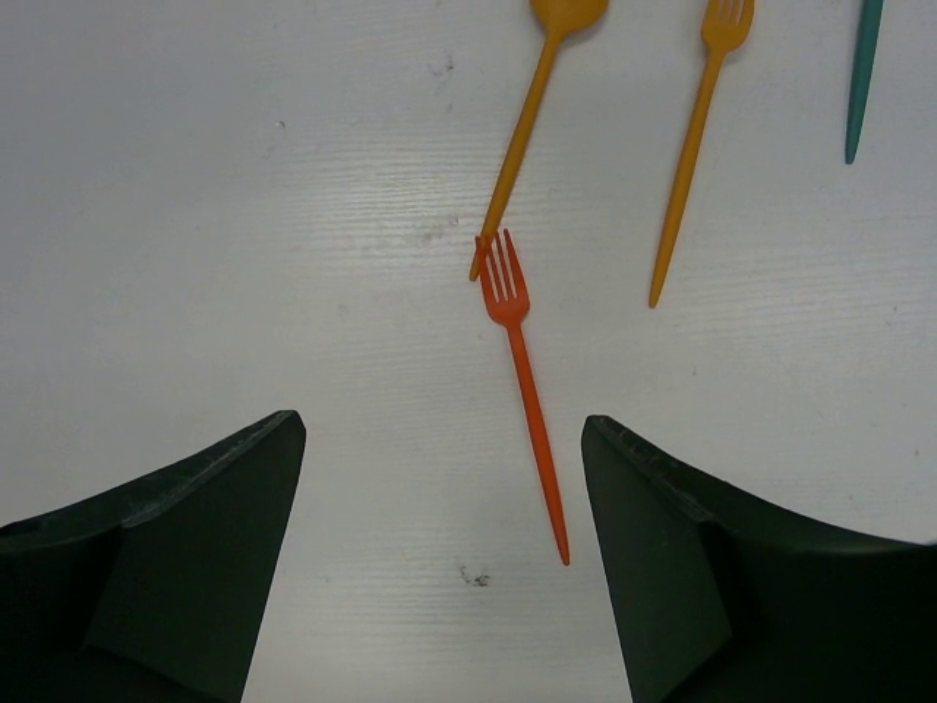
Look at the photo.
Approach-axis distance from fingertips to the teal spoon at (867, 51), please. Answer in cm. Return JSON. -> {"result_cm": 21.9}
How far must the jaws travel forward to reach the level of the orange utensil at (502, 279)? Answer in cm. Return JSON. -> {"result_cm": 14.0}
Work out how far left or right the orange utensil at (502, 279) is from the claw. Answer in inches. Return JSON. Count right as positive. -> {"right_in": 1.0}
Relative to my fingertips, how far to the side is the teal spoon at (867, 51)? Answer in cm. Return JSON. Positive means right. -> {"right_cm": 20.7}
